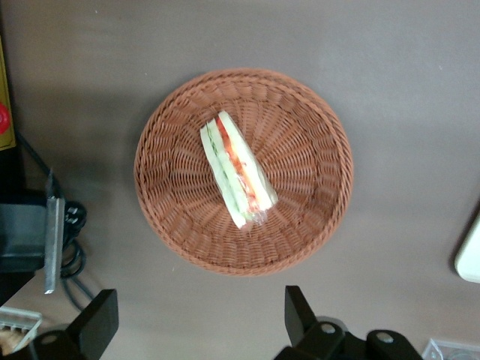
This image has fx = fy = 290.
Quick check: width of the basket?
=> 28.9 cm.
Who is nearer to the camera, the sandwich or the basket?
=> The sandwich.
What is the Euclidean distance between the basket located at column 166, row 211 and the sandwich located at column 236, row 169?
=> 14.8 cm.
